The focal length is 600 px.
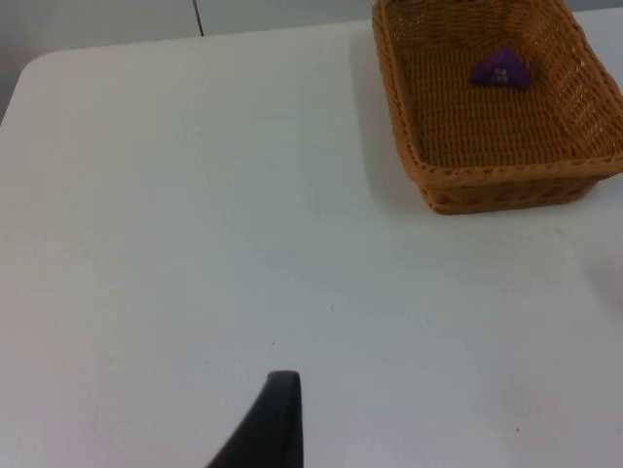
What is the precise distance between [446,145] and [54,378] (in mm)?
405

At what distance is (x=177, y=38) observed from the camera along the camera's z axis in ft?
2.559

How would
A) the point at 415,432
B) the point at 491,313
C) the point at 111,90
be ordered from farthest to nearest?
the point at 111,90 > the point at 491,313 > the point at 415,432

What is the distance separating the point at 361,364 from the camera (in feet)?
1.475

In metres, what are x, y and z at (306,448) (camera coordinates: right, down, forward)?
(-0.006, 0.140, 0.411)

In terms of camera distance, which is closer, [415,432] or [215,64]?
[415,432]

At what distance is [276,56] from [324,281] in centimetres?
35.2

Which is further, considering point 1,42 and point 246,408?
point 1,42

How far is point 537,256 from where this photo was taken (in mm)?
507

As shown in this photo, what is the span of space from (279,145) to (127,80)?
0.755 feet

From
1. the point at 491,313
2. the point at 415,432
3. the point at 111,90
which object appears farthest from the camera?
the point at 111,90

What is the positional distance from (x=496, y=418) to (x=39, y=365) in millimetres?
344

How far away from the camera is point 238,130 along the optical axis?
2.108 feet

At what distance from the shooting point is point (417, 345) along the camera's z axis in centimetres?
45.7

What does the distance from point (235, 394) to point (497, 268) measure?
0.238m

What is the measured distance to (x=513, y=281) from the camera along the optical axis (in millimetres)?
491

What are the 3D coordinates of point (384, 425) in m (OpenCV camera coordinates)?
(0.049, 0.126, 0.418)

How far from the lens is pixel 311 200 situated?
567mm

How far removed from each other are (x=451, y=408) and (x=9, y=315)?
0.362 meters

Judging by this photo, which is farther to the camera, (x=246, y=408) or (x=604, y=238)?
(x=604, y=238)

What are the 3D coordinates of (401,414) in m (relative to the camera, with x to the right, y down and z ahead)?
(0.061, 0.120, 0.423)

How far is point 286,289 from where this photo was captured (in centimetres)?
50.0

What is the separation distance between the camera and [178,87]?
27.62 inches
